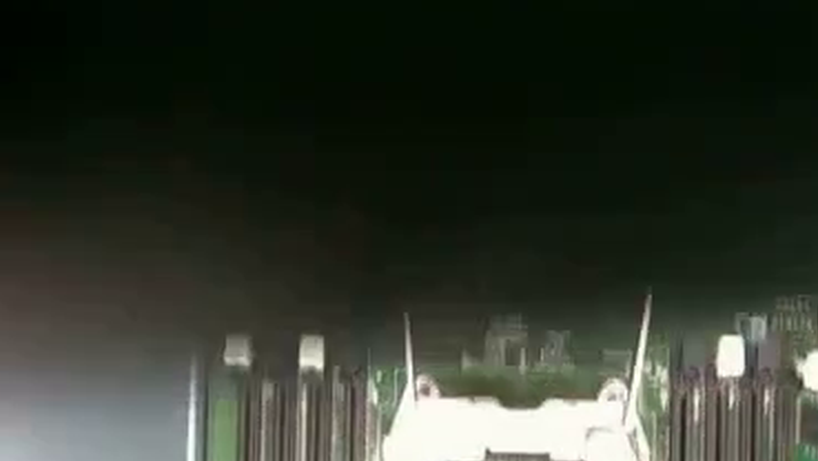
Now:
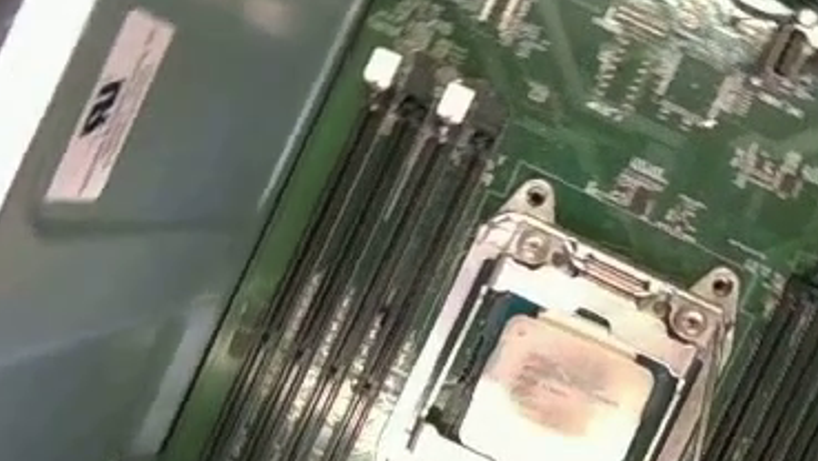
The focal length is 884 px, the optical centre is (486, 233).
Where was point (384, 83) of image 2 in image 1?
[245, 360]
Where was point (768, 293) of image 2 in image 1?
[657, 386]
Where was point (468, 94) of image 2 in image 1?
[320, 339]
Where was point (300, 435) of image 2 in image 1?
out of view
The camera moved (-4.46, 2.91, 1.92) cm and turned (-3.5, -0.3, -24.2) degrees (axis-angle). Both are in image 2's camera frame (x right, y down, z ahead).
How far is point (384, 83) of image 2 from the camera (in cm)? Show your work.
Same point in image 1: (245, 360)
Lens distortion: small
Without the rotation = (245, 360) rotated by (3.5, 0.3, 24.2) degrees = (231, 199)
Parallax in x = 231 - 384 = -153 px
Pixels from centre = 231 - 486 = -255 px
Depth = (focal length * move right - pixels from centre * move ahead) / parallax = (884 * (-4.46) - (-255) * 1.92) / (-153) = (-3942.64 - (-489.6)) / (-153) = -3453.04 / (-153) = 22.6 cm
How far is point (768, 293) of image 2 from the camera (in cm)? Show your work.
Same point in image 1: (657, 386)
Lens distortion: small
Without the rotation = (657, 386) rotated by (3.5, 0.3, 24.2) degrees = (594, 389)
Parallax in x = 594 - 768 = -174 px
Pixels from centre = 594 - 486 = 108 px
Depth = (focal length * move right - pixels from centre * move ahead) / parallax = (884 * (-4.46) - 108 * 1.92) / (-174) = (-3942.64 - 207.36) / (-174) = -4150 / (-174) = 23.9 cm
